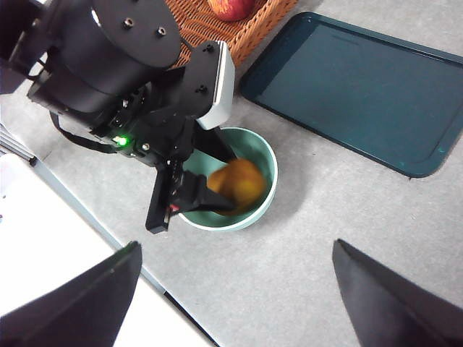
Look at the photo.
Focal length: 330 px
remaining TCP advance to the bowl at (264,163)? Report lengths in cm. Digits only.
Answer: 24.0
Say whether the arm needs to shift left or right to align with the flat dark tray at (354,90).
Answer: right
Vertical misalignment, gripper frame, to the flat dark tray: how much and which way? Report lengths in cm.
Answer: up by 2.1
How far must the jaws travel forward to reach the level of the flat dark tray? Report lengths in cm. Digits only.
Answer: 30.8
